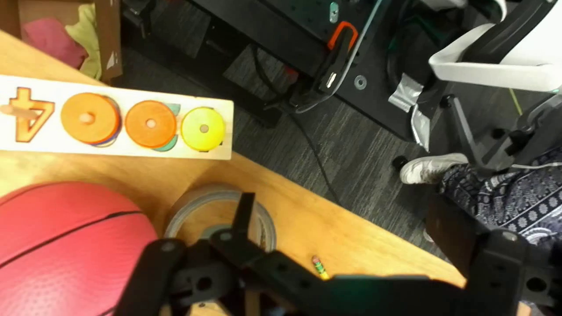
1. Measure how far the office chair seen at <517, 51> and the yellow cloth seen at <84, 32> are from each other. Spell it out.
forty-three inches
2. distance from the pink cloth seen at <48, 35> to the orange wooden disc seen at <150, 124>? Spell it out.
thirty-nine inches
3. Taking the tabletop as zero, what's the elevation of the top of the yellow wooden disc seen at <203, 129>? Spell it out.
one inch
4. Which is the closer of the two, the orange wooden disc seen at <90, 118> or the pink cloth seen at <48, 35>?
the orange wooden disc
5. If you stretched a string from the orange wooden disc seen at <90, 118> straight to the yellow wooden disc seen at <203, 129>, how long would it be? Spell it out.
three inches
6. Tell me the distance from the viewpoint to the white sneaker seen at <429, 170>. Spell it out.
fifty-one inches
